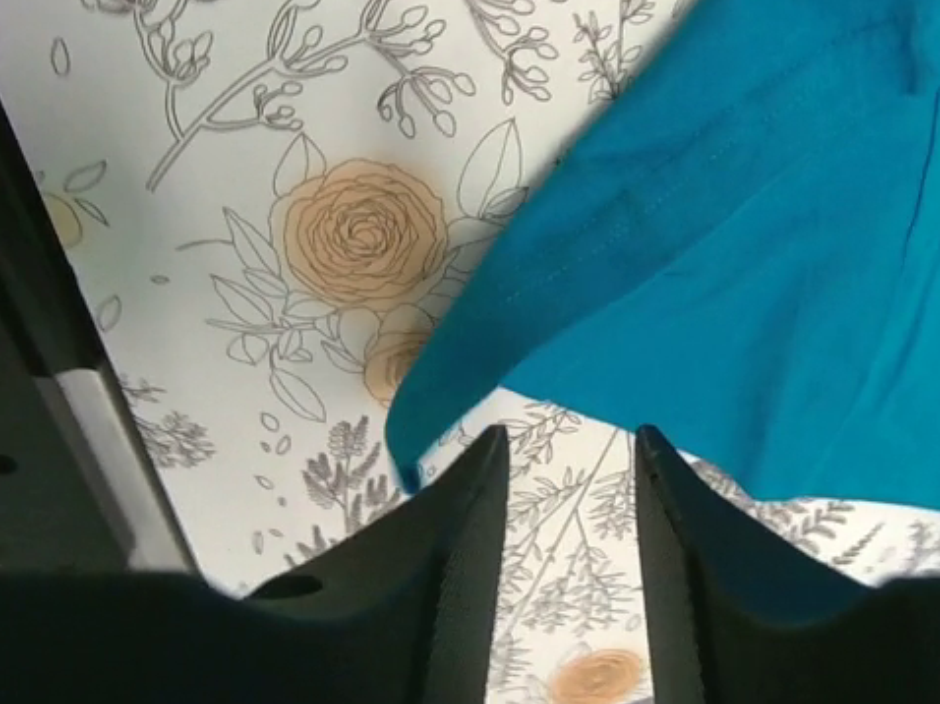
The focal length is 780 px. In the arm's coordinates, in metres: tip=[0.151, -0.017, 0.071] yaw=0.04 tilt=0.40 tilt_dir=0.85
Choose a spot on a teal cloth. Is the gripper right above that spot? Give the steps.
Teal cloth: at (872, 248)
Spot straight below the gripper: (512, 300)
Gap right in the image ≈ 0.106 m
Gap up in the image ≈ -0.002 m
Image right, in the arm's axes = (cos(yaw), sin(yaw)) = (cos(0.04), sin(0.04)) = (0.999, 0.040)
Image up, in the arm's axes = (-sin(yaw), cos(yaw)) = (-0.040, 0.999)
Move = gap right * image right + gap up * image up = 0.106 * (0.999, 0.040) + (-0.002) * (-0.040, 0.999) = (0.106, 0.002) m
Goal = tip + move = (0.151, -0.017) + (0.106, 0.002) = (0.257, -0.015) m
Length of the move = sqrt(0.106^2 + 0.002^2) = 0.106 m
Lined up (within 0.02 m)? 0.106 >= 0.02, so no
